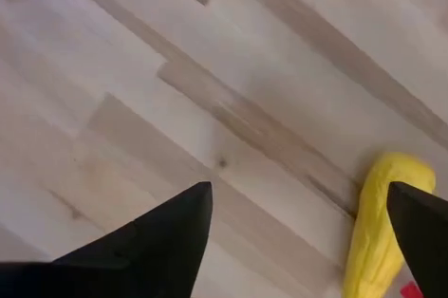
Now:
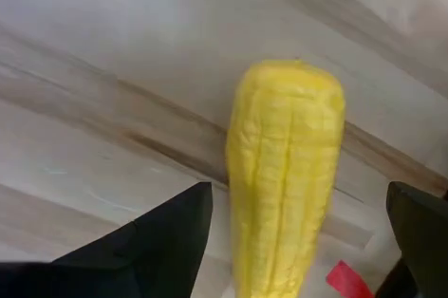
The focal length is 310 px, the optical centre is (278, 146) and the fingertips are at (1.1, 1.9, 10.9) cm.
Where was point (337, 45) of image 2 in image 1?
[432, 148]
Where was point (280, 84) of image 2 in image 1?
[404, 168]
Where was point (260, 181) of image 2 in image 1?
[384, 215]
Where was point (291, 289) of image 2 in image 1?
[383, 286]
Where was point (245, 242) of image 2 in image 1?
[365, 247]
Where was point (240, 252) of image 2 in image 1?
[359, 252]
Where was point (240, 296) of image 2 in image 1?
[350, 285]
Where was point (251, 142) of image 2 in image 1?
[383, 194]
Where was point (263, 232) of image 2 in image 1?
[379, 243]
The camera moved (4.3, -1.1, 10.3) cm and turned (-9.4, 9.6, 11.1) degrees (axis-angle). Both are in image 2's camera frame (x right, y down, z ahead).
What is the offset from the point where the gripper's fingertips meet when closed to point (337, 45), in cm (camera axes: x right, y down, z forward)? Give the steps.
In image 1: (432, 148)
Lens distortion: small
Corrected for the turn = (432, 148) rotated by (9.4, -9.6, -11.1) degrees = (367, 75)
Disparity in x = 367 − 337 = 30 px
Pixels from centre = 367 − 278 = 89 px
Depth = (focal length × move right − pixels from centre × move ahead) / disparity = (310 × 4.3 − 89 × 10.3) / 30 = (1333 − 916.7) / 30 = 416.3 / 30 = 13.9 cm
Right of the camera = (x − centre x) × depth / focal length = (337 − 278) × 13.9 / 310 = 2.6 cm
Down from the camera = (y − centre y) × depth / focal length = (45 − 146) × 13.9 / 310 = -4.5 cm
Offset = (right, down, depth) − fingertips = (2.6, -4.5, 13.9) − (1.1, 1.9, 10.9) = (1.5, -6.4, 3.0) cm
Would closing now pinch that exact spot? no
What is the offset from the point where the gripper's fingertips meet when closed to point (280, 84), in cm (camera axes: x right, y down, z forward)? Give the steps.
In image 1: (404, 168)
Lens distortion: small
Corrected for the turn = (404, 168) rotated by (9.4, -9.6, -11.1) degrees = (345, 99)
Disparity in x = 345 − 280 = 65 px
Pixels from centre = 345 − 278 = 67 px
Depth = (focal length × move right − pixels from centre × move ahead) / disparity = (310 × 4.3 − 67 × 10.3) / 65 = (1333 − 690.1) / 65 = 642.9 / 65 = 9.9 cm
Right of the camera = (x − centre x) × depth / focal length = (280 − 278) × 9.9 / 310 = 0.1 cm
Down from the camera = (y − centre y) × depth / focal length = (84 − 146) × 9.9 / 310 = -2.0 cm
Offset = (right, down, depth) − fingertips = (0.1, -2.0, 9.9) − (1.1, 1.9, 10.9) = (-1.0, -3.9, -1.0) cm
Would closing now pinch that exact spot? no
